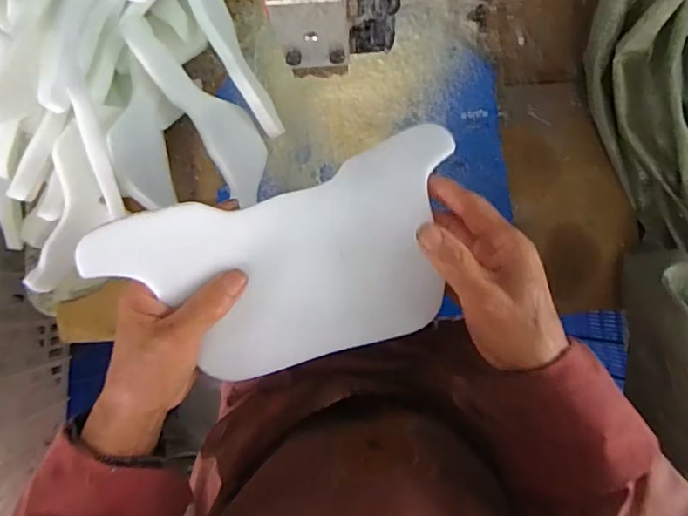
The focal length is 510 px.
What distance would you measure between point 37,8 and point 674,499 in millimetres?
578

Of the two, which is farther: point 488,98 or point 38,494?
point 488,98

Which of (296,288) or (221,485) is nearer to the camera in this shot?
(296,288)

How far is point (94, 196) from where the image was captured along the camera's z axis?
17.72 inches

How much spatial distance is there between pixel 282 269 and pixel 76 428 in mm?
173

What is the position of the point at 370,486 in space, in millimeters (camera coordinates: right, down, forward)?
(20, 177, 394)

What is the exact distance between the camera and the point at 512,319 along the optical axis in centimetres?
32.2

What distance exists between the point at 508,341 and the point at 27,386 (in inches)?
25.98

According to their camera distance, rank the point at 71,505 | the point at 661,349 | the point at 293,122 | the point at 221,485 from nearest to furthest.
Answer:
the point at 71,505 < the point at 661,349 < the point at 221,485 < the point at 293,122

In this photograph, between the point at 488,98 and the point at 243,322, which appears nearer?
the point at 243,322

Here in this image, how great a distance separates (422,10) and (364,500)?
1.566 ft

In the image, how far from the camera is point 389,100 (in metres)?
0.530

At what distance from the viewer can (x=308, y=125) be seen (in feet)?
1.753

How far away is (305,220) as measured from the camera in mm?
355

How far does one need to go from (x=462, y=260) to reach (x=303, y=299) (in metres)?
0.113

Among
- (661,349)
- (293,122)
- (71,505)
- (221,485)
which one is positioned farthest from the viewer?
(293,122)

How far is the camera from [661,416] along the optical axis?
0.437 metres

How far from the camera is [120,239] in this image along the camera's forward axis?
307 mm

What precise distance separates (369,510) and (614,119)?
404mm

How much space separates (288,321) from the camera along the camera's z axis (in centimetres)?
35.6

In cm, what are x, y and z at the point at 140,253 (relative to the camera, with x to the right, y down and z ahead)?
(-12.6, -0.3, 31.5)

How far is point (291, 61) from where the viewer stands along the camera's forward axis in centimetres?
26.9

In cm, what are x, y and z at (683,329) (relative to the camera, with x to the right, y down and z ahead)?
(27.6, 5.8, 41.5)
